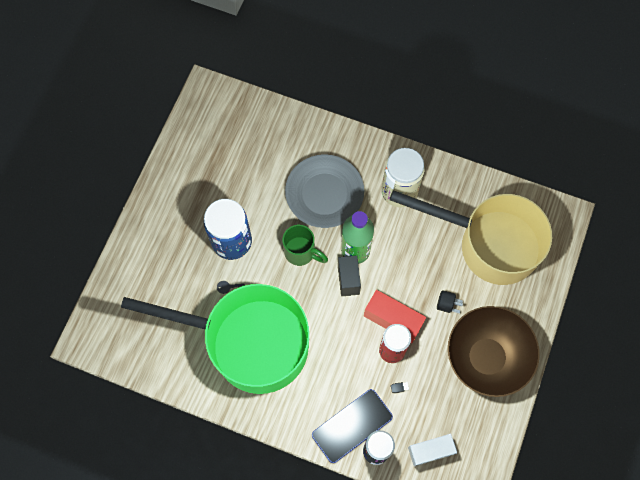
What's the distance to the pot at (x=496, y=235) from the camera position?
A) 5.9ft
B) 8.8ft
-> A)
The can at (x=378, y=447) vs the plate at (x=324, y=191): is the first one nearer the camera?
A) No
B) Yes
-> B)
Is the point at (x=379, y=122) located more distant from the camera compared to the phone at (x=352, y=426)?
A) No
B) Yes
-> B)
